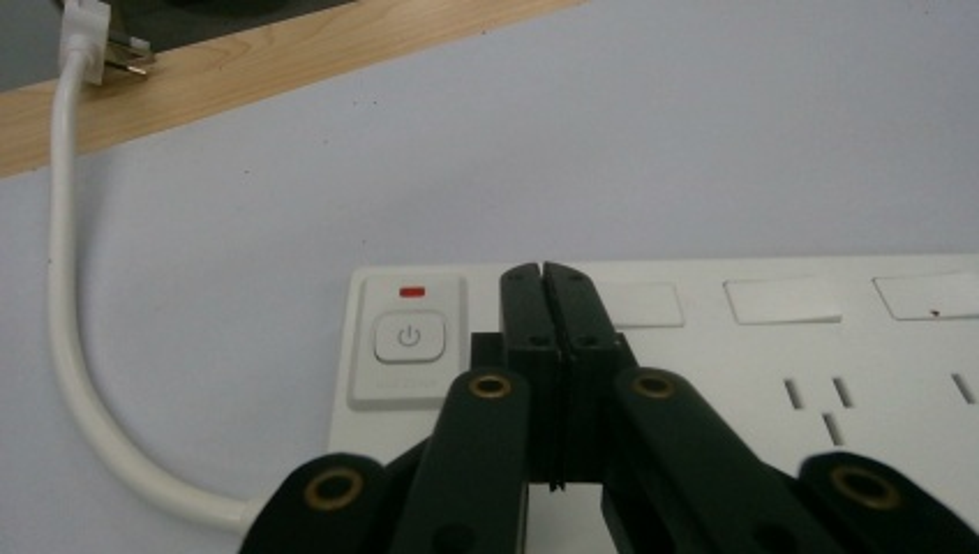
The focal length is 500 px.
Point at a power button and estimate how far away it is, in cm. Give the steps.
Location: (409, 331)
Endpoints: (375, 338), (444, 338)
Size in the image = 444 - 375 = 69 px
Actual size ≈ 1.8 cm
Depth = focal length * actual size / size in the image = 500 * 1.8 / 69 = 13.0 cm
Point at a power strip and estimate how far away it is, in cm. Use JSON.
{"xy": [825, 345], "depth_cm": 13.1}
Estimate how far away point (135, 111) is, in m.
0.25
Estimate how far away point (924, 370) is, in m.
0.13
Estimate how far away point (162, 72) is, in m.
0.26
